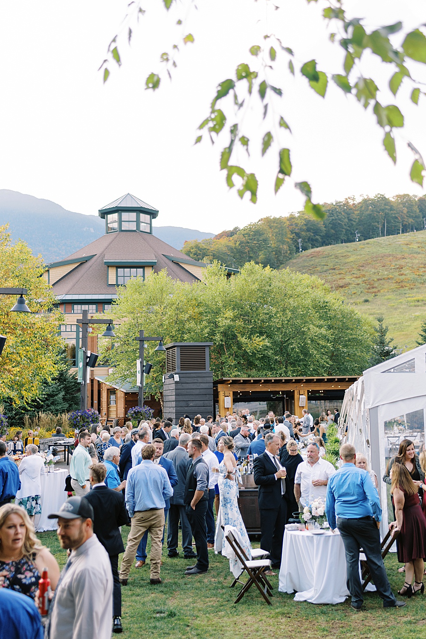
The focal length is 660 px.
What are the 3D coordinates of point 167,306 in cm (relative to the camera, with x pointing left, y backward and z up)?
(284, -4187, 83)

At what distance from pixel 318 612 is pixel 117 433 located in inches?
304

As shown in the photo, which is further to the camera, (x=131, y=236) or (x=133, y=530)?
(x=131, y=236)

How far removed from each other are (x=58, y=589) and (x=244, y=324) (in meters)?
38.2

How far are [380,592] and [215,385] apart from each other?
28.7 metres

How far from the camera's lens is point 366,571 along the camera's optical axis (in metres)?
8.78

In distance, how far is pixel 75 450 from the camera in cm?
1153

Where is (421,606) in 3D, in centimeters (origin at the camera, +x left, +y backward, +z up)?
(-247, -783, -341)

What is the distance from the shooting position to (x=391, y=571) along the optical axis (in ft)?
31.8

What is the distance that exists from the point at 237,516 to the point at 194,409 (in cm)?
1926

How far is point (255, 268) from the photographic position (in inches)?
1779

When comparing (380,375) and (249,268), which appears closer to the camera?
(380,375)

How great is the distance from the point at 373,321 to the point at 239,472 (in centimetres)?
6691

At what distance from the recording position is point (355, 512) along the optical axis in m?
7.81

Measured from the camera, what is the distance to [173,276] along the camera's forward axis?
212 feet

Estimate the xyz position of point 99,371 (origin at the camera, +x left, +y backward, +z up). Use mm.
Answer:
(9508, -56193, -4381)

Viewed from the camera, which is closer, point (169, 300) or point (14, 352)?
point (14, 352)

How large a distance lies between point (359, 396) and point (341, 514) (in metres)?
5.50

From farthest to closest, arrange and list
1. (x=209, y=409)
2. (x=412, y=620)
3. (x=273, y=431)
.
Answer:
(x=209, y=409) → (x=273, y=431) → (x=412, y=620)

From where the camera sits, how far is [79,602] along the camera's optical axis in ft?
11.6

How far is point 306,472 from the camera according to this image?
9.44 meters

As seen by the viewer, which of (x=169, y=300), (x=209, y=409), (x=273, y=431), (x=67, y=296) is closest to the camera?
(x=273, y=431)

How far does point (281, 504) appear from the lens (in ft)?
31.1
